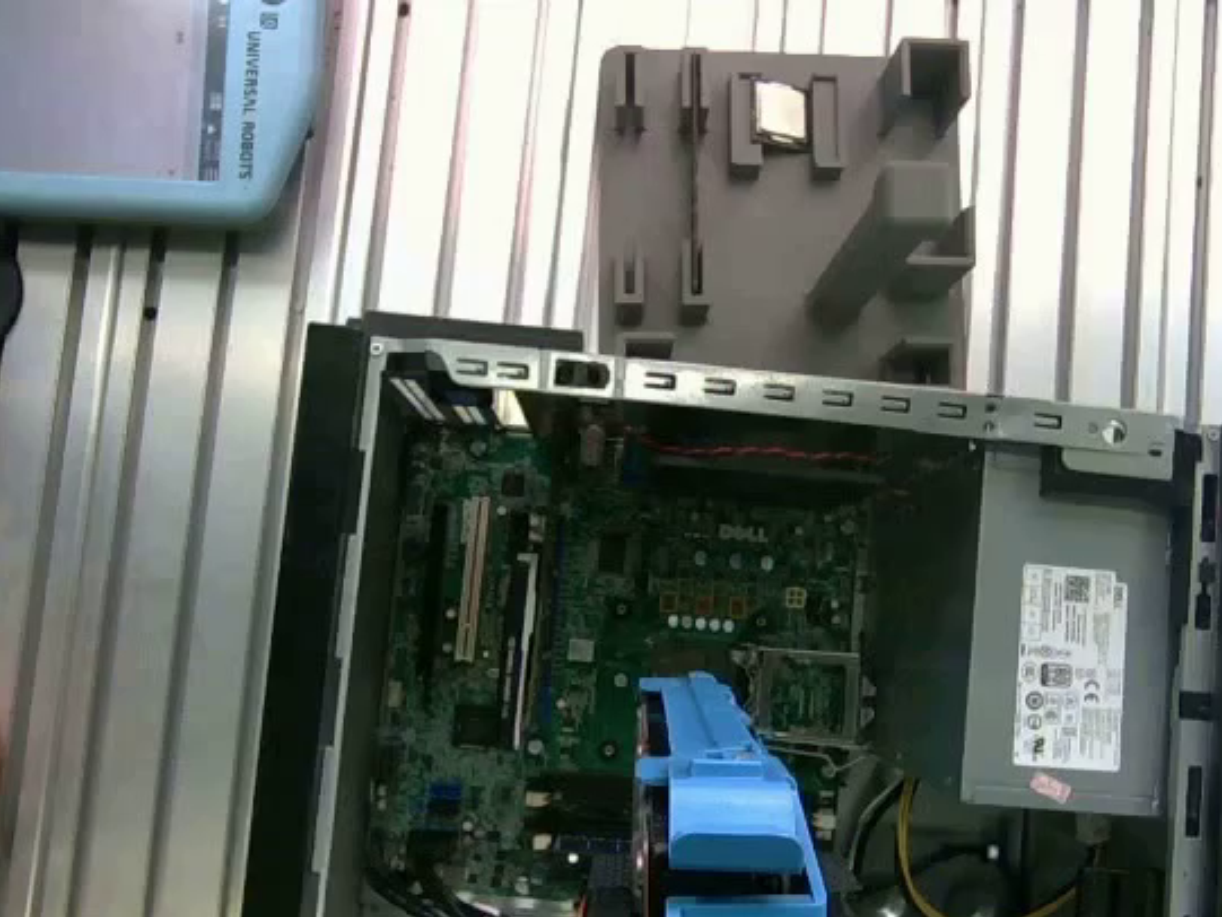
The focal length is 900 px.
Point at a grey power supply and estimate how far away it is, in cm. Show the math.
Pixel: (1067, 656)
Edge pixels: (1012, 805), (1034, 451)
Size in the image = sqrt((1034 - 1012)^2 + (805 - 451)^2) = 355 px
Real size: about 13.7 cm
Distance = focal length * real size / size in the image = 900 * 13.7 / 355 = 34.7 cm
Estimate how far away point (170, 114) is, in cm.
46.8
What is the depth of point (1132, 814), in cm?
34.2
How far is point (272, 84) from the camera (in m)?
0.467
